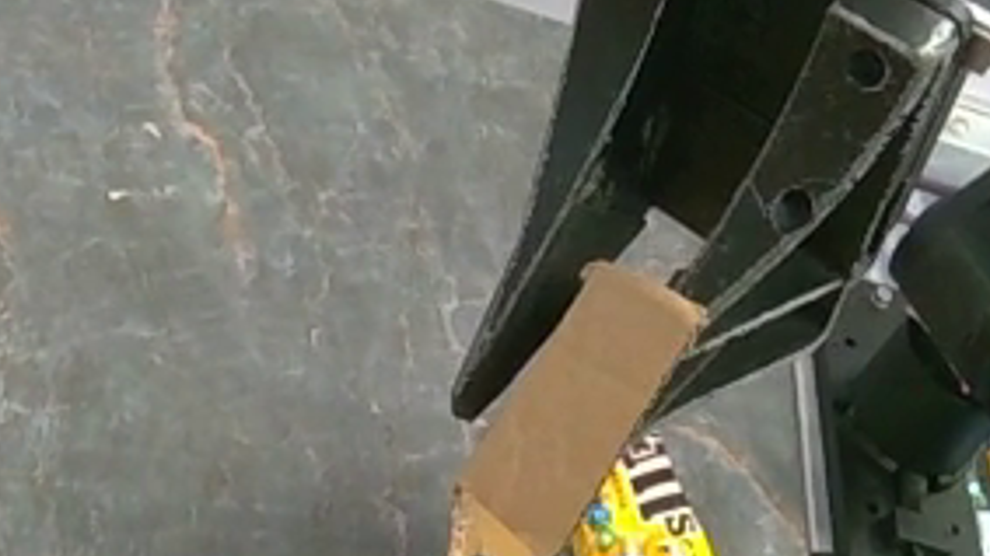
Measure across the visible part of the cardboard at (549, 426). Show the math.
Real size: about 2.7 cm
Edge pixels: (503, 397), (610, 464)
Apparent size = sqrt((610 - 503)^2 + (464 - 397)^2) = 126 px
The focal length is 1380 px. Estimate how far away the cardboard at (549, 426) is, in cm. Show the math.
Distance from the camera = focal length * real size / apparent size = 1380 * 2.7 / 126 = 29.6 cm
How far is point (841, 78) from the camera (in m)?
0.255
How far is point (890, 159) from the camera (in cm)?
27.2
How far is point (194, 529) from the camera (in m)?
0.508
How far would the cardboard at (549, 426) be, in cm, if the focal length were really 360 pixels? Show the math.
Distance from the camera = focal length * real size / apparent size = 360 * 2.7 / 126 = 7.7 cm
